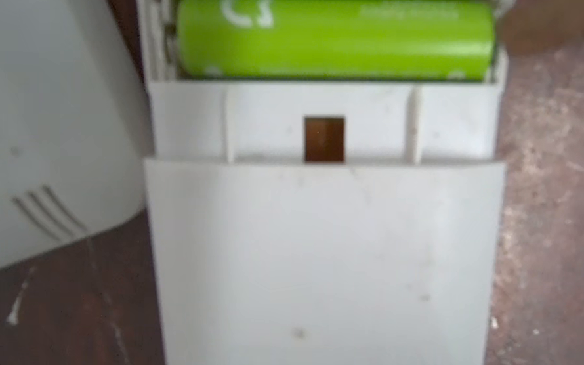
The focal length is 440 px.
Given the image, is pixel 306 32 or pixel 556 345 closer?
pixel 306 32

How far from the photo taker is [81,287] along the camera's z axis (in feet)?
0.294

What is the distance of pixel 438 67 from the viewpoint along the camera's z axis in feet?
0.198

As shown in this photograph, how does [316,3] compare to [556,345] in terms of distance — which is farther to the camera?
[556,345]

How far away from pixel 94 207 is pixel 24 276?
33mm

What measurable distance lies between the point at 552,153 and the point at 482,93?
0.082 ft

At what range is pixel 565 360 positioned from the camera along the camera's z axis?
8.3 centimetres

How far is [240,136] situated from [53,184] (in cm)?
2.8

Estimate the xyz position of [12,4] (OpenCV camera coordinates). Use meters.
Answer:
(-0.036, -0.021, 0.062)

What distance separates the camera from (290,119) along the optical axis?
6.2cm

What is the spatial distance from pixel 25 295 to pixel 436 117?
84mm

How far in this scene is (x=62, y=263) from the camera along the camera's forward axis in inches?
3.49

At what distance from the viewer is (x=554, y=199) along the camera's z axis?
7.6 centimetres

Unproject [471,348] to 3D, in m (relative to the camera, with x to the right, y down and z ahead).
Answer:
(0.029, 0.025, 0.066)

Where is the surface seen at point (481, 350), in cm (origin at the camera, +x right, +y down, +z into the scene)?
(3.1, 2.6, 6.8)

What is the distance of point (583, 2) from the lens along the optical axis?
6.9 centimetres

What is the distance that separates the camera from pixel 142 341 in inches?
3.58

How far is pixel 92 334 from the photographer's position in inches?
3.61

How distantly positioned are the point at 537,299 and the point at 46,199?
3.40 inches
